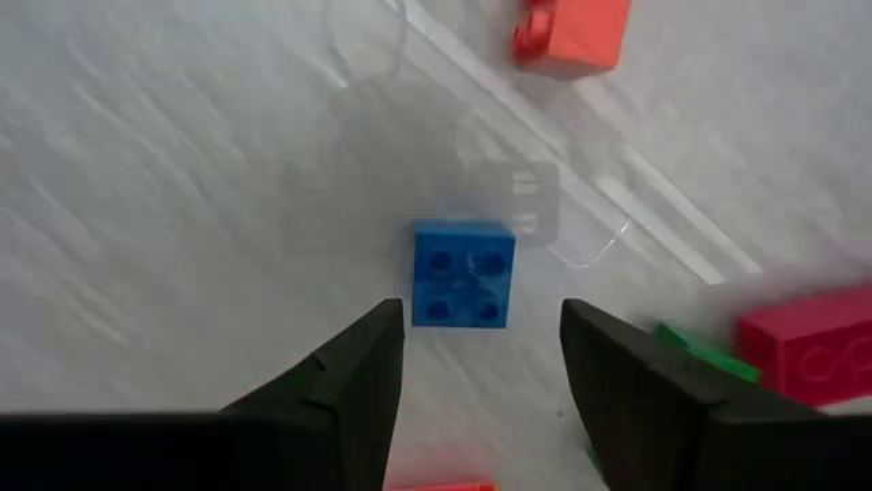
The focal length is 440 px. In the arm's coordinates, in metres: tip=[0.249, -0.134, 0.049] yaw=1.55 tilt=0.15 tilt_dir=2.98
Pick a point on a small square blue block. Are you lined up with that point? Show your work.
Small square blue block: pixel (463, 274)
Going straight down, the gripper lands at: (466, 277)
Offset right in the picture ≈ -0.001 m
Offset up in the picture ≈ 0.001 m
Picture right, in the arm's axes = (cos(yaw), sin(yaw)) = (cos(1.55), sin(1.55)) = (0.021, 1.000)
Picture up, in the arm's axes = (-sin(yaw), cos(yaw)) = (-1.000, 0.021)
Move = offset right × picture right + offset up × picture up = -0.001 × (0.021, 1.000) + 0.001 × (-1.000, 0.021) = (-0.001, -0.001) m
New position = tip + move = (0.249, -0.134) + (-0.001, -0.001) = (0.248, -0.135) m
Distance to move = √((-0.001)² + (-0.001)²) = 0.001 m
Lined up (within 0.02 m)? 0.001 < 0.02, so yes
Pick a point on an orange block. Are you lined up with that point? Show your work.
Orange block: pixel (574, 30)
Going straight down, the gripper lands at: (466, 277)
Offset right in the picture ≈ 0.026 m
Offset up in the picture ≈ 0.074 m
Picture right, in the arm's axes = (cos(yaw), sin(yaw)) = (cos(1.55), sin(1.55)) = (0.021, 1.000)
Picture up, in the arm's axes = (-sin(yaw), cos(yaw)) = (-1.000, 0.021)
Move = offset right × picture right + offset up × picture up = 0.026 × (0.021, 1.000) + 0.074 × (-1.000, 0.021) = (-0.073, 0.028) m
New position = tip + move = (0.249, -0.134) + (-0.073, 0.028) = (0.176, -0.106) m
Distance to move = √((-0.073)² + 0.028²) = 0.078 m
Lined up (within 0.02 m)? 0.078 ≥ 0.02, so no
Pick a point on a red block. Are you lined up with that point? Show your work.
Red block: pixel (818, 358)
Going straight down, the gripper lands at: (466, 277)
Offset right in the picture ≈ 0.126 m
Offset up in the picture ≈ -0.029 m
Picture right, in the arm's axes = (cos(yaw), sin(yaw)) = (cos(1.55), sin(1.55)) = (0.021, 1.000)
Picture up, in the arm's axes = (-sin(yaw), cos(yaw)) = (-1.000, 0.021)
Move = offset right × picture right + offset up × picture up = 0.126 × (0.021, 1.000) + (-0.029) × (-1.000, 0.021) = (0.032, 0.125) m
New position = tip + move = (0.249, -0.134) + (0.032, 0.125) = (0.281, -0.009) m
Distance to move = √(0.032² + 0.125²) = 0.129 m
Lined up (within 0.02 m)? 0.129 ≥ 0.02, so no
